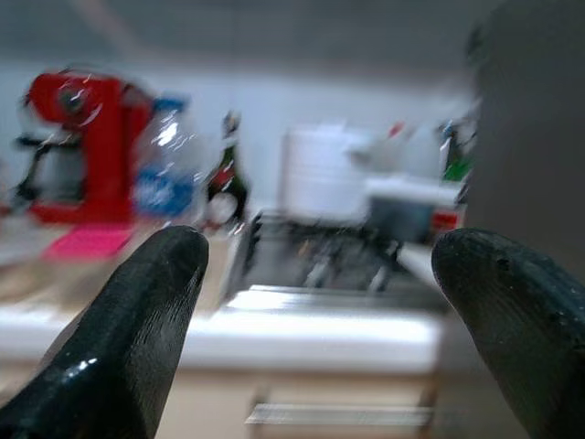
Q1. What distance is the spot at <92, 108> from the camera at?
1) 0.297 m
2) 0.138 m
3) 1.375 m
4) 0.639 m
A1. 4) 0.639 m

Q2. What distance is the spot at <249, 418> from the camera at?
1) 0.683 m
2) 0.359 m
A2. 2) 0.359 m

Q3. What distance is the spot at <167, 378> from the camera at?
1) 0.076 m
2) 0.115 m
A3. 1) 0.076 m

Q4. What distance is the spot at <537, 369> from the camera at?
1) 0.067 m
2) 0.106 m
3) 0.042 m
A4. 1) 0.067 m

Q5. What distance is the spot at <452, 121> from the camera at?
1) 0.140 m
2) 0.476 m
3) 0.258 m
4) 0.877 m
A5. 4) 0.877 m

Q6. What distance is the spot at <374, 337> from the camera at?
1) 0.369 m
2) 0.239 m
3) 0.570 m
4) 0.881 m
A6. 1) 0.369 m

